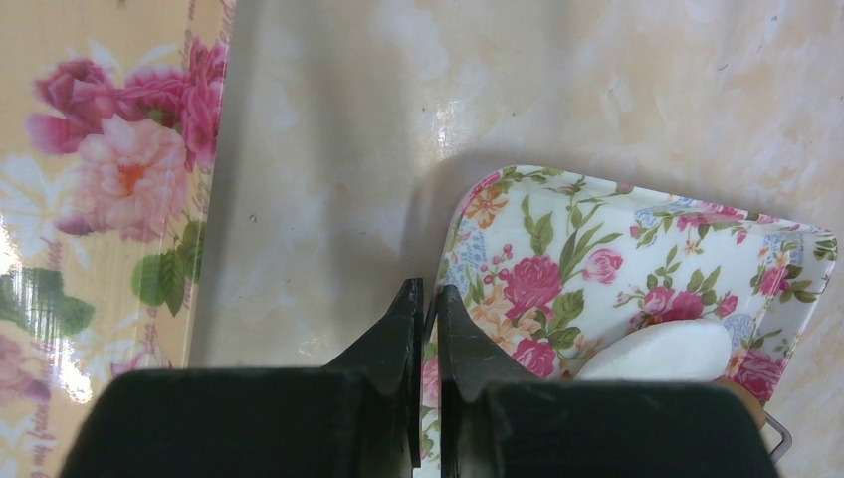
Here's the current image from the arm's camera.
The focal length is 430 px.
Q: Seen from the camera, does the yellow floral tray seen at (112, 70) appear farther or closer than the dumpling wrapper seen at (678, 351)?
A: Closer
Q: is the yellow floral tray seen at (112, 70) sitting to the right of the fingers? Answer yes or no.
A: No
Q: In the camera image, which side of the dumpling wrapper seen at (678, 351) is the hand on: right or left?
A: Left
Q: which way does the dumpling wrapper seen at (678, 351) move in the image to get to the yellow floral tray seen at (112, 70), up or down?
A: Up
